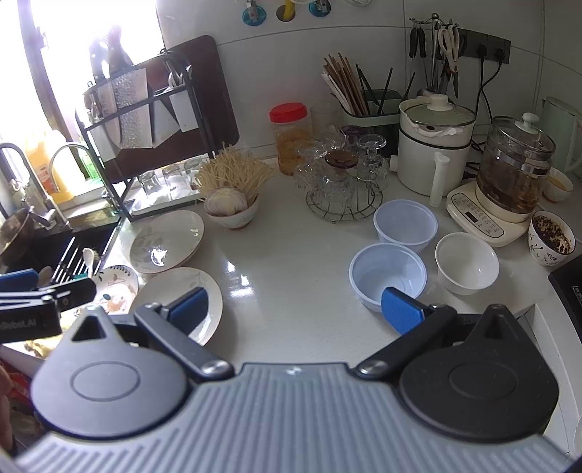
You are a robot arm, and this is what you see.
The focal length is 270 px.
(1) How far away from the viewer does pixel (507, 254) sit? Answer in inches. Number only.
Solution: 16.3
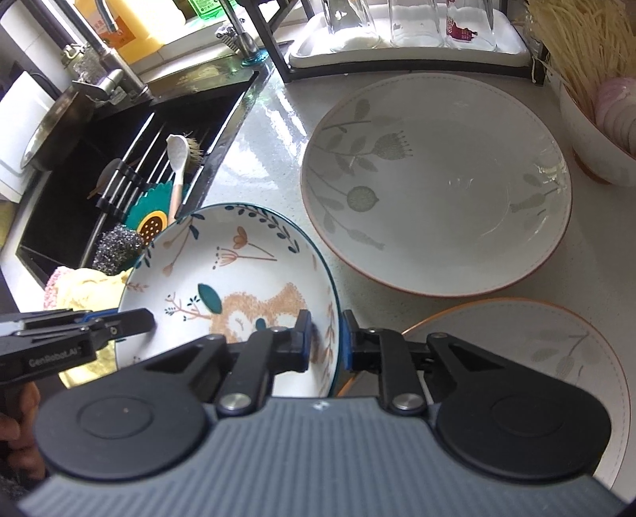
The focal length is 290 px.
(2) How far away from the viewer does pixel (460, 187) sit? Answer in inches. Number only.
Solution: 7.6
